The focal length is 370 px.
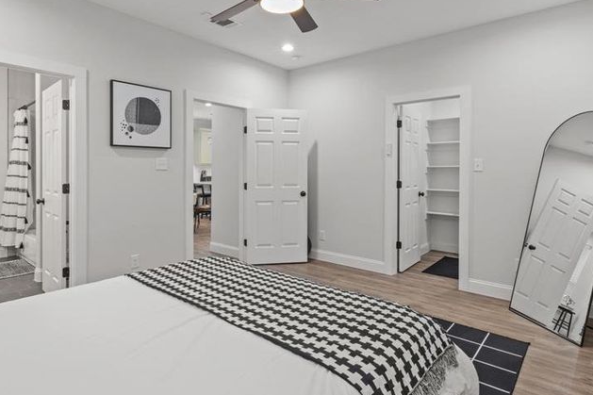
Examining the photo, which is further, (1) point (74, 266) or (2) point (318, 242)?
(2) point (318, 242)

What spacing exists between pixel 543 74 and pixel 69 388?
4075 mm

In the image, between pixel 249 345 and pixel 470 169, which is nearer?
pixel 249 345

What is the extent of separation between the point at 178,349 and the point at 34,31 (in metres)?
2.92

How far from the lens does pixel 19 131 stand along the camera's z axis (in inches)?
184

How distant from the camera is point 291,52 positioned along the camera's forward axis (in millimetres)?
4452

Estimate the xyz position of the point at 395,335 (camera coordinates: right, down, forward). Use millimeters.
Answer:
(362, 502, 1411)

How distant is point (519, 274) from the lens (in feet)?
11.3

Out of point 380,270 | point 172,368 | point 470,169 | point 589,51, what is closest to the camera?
point 172,368

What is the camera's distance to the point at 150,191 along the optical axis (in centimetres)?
367

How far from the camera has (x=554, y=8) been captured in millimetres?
3263

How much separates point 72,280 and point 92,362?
2380mm

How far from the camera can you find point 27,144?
4.68 m

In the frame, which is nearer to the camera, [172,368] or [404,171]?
[172,368]

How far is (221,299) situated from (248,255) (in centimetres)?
310

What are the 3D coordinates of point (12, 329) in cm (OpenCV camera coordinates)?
(-108, 49, 140)

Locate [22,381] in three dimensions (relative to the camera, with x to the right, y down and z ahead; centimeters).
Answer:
(-80, 53, 108)

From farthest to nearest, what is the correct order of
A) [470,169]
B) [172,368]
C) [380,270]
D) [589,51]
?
1. [380,270]
2. [470,169]
3. [589,51]
4. [172,368]

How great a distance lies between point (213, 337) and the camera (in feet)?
4.46

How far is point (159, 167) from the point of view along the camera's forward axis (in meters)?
3.72

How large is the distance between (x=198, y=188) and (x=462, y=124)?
6.66 metres

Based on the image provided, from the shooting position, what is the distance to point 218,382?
1088 millimetres

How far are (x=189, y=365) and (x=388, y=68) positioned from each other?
4063mm
